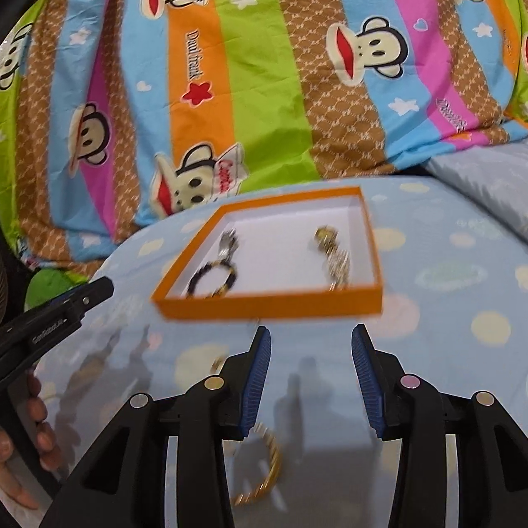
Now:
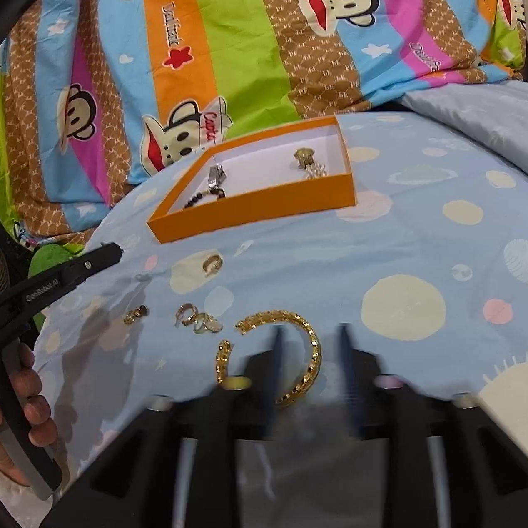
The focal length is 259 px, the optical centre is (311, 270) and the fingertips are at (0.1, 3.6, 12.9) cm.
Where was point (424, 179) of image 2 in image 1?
[453, 281]
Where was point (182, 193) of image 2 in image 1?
[189, 261]
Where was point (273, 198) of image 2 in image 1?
[294, 302]
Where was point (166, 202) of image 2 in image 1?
[171, 275]
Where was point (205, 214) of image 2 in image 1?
[216, 305]
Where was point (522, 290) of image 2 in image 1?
out of view
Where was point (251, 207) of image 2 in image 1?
[268, 307]
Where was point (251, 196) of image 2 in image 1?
[267, 298]
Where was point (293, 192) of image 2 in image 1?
[315, 300]
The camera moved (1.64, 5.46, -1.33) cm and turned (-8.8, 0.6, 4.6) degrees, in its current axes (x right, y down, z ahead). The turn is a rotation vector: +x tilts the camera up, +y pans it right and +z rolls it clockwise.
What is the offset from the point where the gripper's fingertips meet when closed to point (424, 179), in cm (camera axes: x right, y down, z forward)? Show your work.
Match in image 1: (453, 281)
Lens distortion: too large to triangulate
Estimated depth ≈ 21.9 cm
Right of the camera ≈ 10.9 cm
Down from the camera ≈ -8.7 cm
Offset = (right, down, depth) - fingertips = (10.9, -8.7, 21.9) - (0.1, 3.6, 12.9) = (10.8, -12.3, 9.0) cm
Would closing now pinch that exact spot? no
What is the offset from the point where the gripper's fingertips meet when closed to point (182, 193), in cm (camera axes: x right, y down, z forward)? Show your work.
Match in image 1: (189, 261)
Lens distortion: too large to triangulate
Estimated depth ≈ 28.5 cm
Right of the camera ≈ -16.2 cm
Down from the camera ≈ -9.7 cm
Offset = (right, down, depth) - fingertips = (-16.2, -9.7, 28.5) - (0.1, 3.6, 12.9) = (-16.3, -13.3, 15.6) cm
Would closing now pinch that exact spot? no
